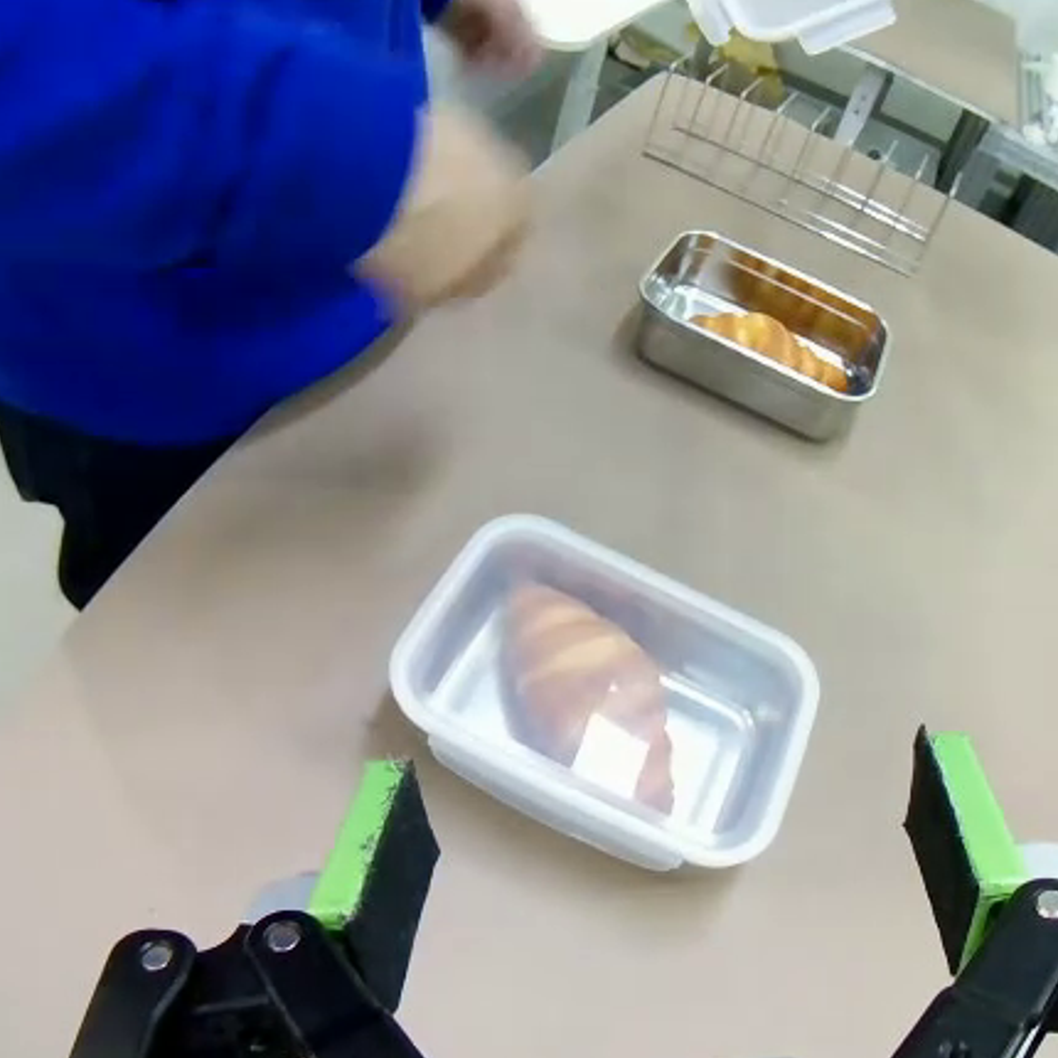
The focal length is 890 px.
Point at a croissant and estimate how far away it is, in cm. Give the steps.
Position in the image: (756, 333)
Edge pixels: (719, 313), (847, 376)
Apparent size = √((847 − 719)² + (376 − 313)²) = 143 px
Actual size ≈ 11.1 cm
Distance from the camera = focal length × actual size ÷ apparent size = 890 × 11.1 ÷ 143 = 69.1 cm
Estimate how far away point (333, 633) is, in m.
0.453
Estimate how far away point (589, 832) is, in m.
0.409
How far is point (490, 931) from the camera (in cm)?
37.8
